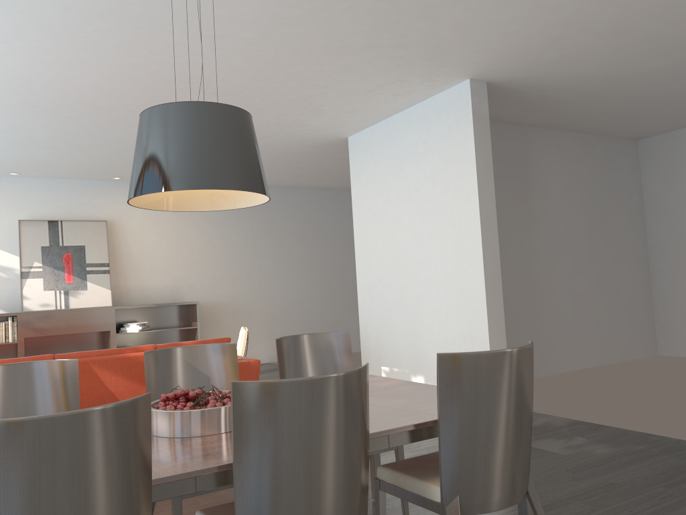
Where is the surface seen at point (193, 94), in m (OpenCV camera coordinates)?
(-1.42, -1.50, 5.67)

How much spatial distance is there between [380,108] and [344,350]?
370 cm

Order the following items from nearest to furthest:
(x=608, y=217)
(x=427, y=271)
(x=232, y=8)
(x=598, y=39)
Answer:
(x=232, y=8) → (x=598, y=39) → (x=427, y=271) → (x=608, y=217)

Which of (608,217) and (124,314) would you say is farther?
(124,314)

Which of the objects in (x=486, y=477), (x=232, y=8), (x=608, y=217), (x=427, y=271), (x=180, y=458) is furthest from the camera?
(x=608, y=217)

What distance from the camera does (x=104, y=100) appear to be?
569cm

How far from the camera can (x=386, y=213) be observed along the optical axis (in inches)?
272

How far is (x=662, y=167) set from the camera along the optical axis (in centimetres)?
845

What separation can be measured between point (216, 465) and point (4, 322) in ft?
24.5

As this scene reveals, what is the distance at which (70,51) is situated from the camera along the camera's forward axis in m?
4.54

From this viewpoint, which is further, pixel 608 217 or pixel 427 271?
pixel 608 217

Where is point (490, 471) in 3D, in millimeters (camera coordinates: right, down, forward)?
(525, 779, 2111)

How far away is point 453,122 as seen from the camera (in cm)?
588

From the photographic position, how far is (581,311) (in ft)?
25.6

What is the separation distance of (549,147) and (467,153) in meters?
2.54

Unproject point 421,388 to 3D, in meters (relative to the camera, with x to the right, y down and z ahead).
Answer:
(0.38, 0.66, 2.87)

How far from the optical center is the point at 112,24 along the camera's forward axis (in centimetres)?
414

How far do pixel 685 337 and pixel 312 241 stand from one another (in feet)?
20.4

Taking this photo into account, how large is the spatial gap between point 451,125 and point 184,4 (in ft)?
9.63

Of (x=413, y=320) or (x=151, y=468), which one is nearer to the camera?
(x=151, y=468)

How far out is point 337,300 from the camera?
37.2 feet

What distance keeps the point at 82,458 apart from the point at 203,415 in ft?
2.56

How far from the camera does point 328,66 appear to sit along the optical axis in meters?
5.15
